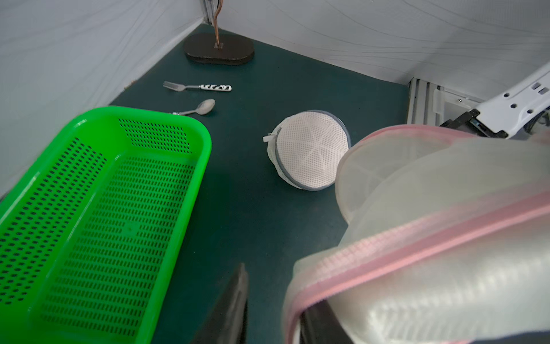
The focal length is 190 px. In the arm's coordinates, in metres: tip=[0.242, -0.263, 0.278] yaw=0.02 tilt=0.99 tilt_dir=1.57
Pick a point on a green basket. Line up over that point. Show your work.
Green basket: pixel (96, 210)
Going straight down, the gripper lands at: (267, 281)
Error right in the picture ≈ -0.322 m
Error up in the picture ≈ 0.108 m
Picture right, in the arm's axes = (cos(yaw), sin(yaw)) = (cos(0.02), sin(0.02)) = (1.000, 0.020)
Picture up, in the arm's axes = (-sin(yaw), cos(yaw)) = (-0.020, 1.000)
Move = error right × picture right + error up × picture up = -0.322 × (1.000, 0.020) + 0.108 × (-0.020, 1.000) = (-0.324, 0.102) m
Target = tip + move = (0.242, -0.263) + (-0.324, 0.102) = (-0.082, -0.161) m
Distance to move = √((-0.324)² + 0.102²) = 0.340 m
Lined up before the move (within 0.02 m)? 0.340 ≥ 0.02, so no
